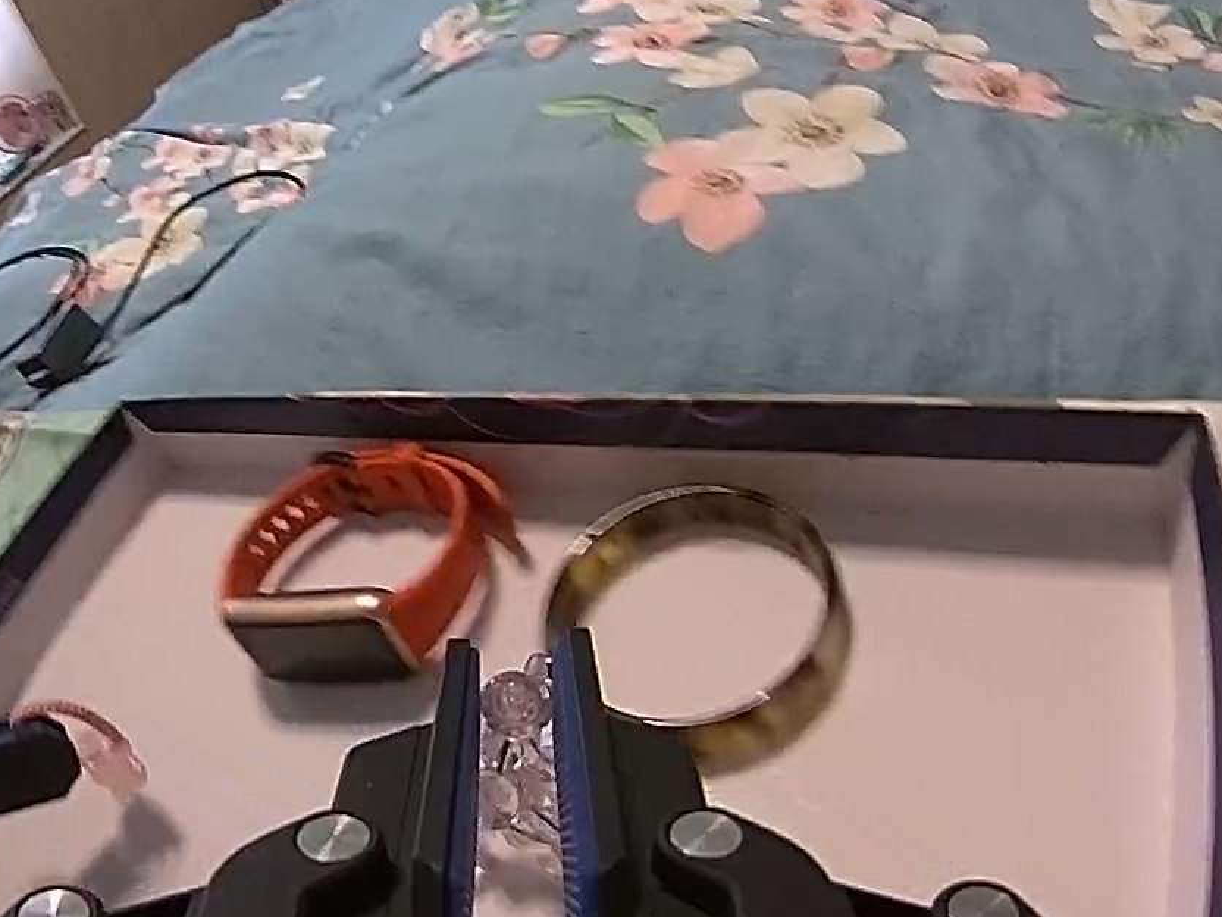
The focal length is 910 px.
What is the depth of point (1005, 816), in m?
0.128
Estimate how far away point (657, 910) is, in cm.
7.4
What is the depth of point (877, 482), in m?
0.173
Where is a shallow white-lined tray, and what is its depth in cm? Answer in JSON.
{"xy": [1021, 716], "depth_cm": 13.9}
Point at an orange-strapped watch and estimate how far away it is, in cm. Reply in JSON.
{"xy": [303, 631], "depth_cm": 18.8}
